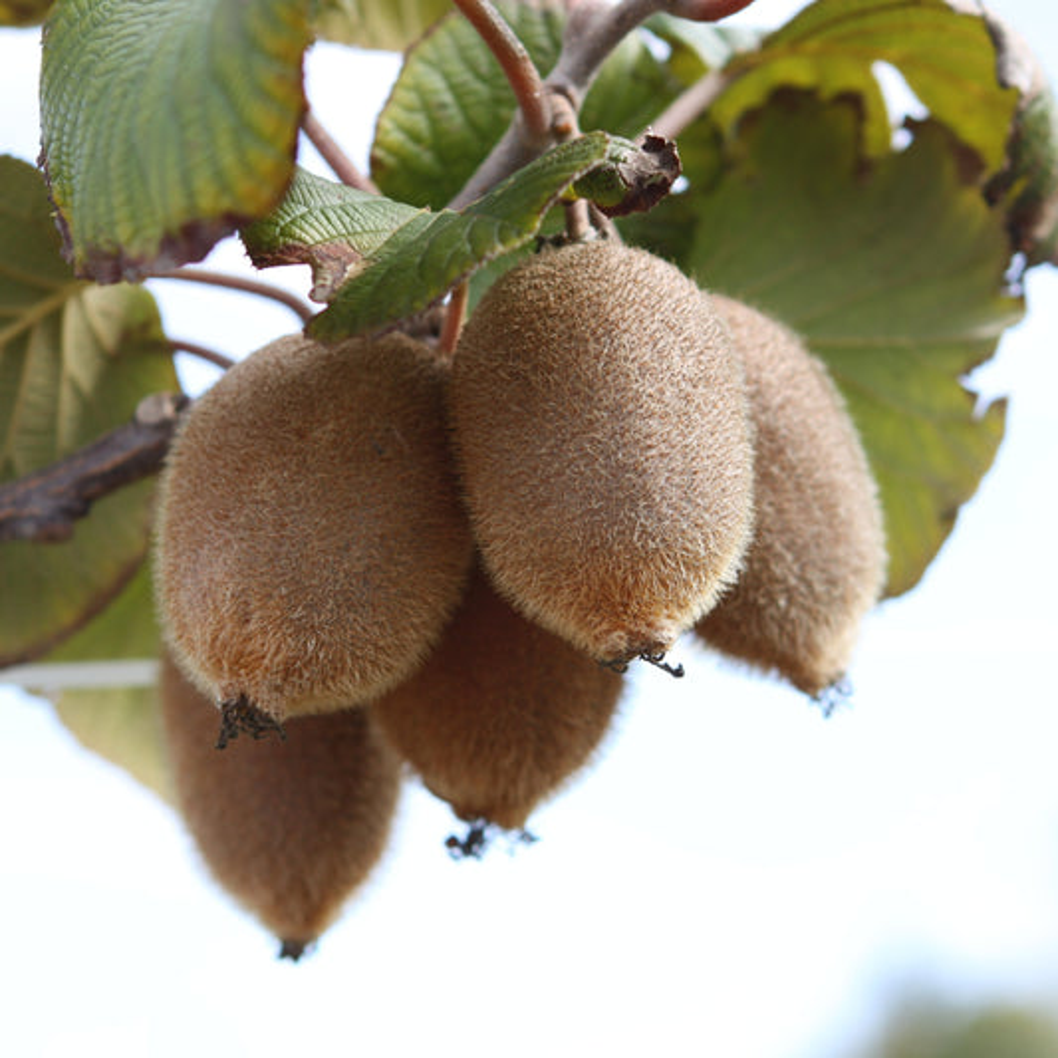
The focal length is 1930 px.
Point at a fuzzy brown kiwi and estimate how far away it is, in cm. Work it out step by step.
Pixel: (602, 447)
Endpoints: (574, 245), (634, 654)
Size in the image = sqrt((634 - 574)^2 + (654 - 245)^2) = 413 px
True size ≈ 5.9 cm
Distance = focal length * true size / size in the image = 1930 * 5.9 / 413 = 27.6 cm
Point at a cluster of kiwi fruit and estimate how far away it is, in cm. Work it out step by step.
Pixel: (489, 560)
Endpoints: (167, 733), (822, 370)
Size in the image = sqrt((822 - 167)^2 + (733 - 370)^2) = 749 px
True size ≈ 11.2 cm
Distance = focal length * true size / size in the image = 1930 * 11.2 / 749 = 28.9 cm
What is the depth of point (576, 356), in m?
0.277
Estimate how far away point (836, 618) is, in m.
0.317
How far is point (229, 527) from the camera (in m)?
0.281
